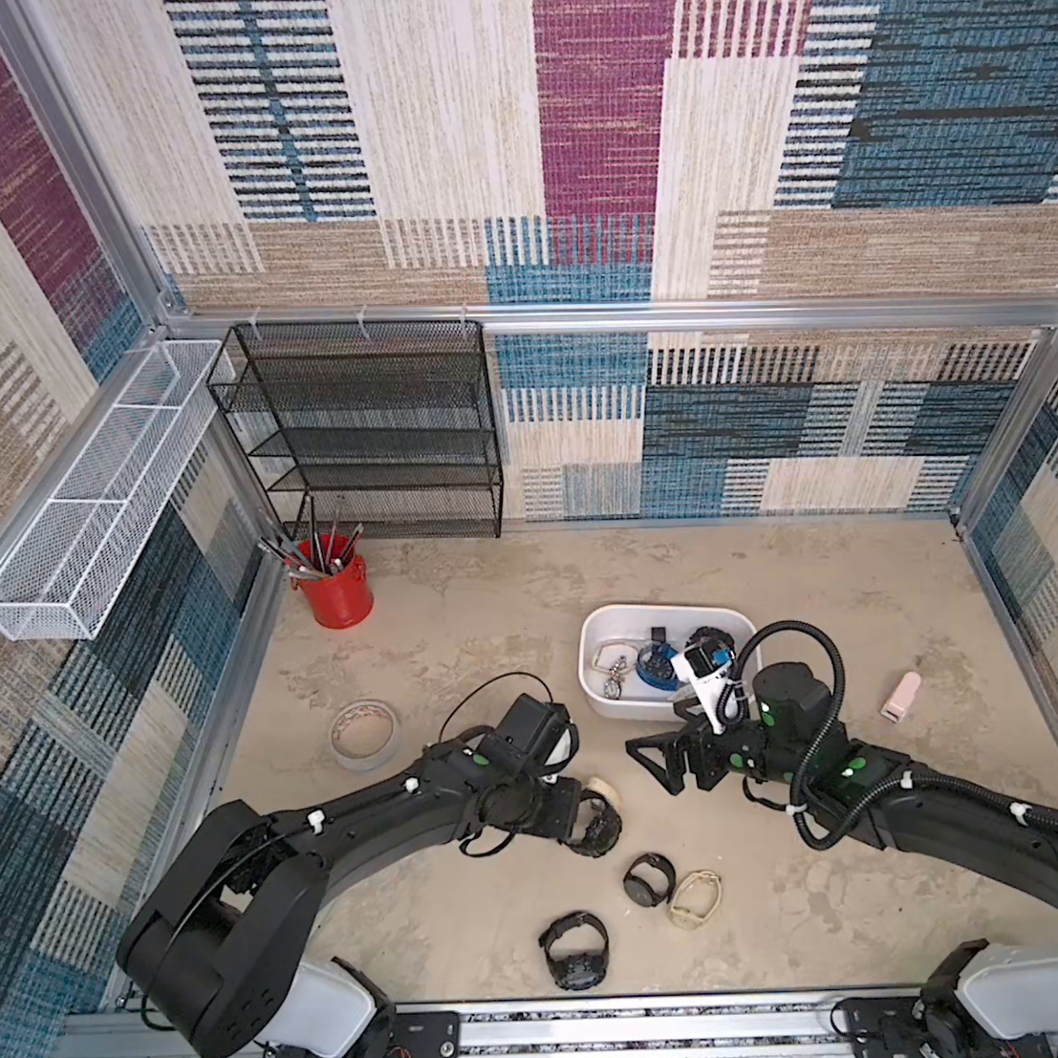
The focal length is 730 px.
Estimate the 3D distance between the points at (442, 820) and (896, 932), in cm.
56.4
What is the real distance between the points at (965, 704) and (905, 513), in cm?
39.0
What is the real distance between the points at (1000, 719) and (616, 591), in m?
0.573
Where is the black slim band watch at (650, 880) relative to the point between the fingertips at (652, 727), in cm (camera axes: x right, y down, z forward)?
-0.1, 18.4, 2.1
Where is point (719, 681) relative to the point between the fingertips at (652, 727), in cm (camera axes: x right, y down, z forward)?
6.1, -6.4, -9.2
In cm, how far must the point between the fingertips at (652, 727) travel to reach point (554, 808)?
14.2
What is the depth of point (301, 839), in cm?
48.0
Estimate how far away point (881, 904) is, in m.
0.850
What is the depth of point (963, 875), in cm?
86.1
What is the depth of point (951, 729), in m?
0.987
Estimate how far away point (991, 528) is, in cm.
120.7
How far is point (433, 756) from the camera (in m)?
0.631
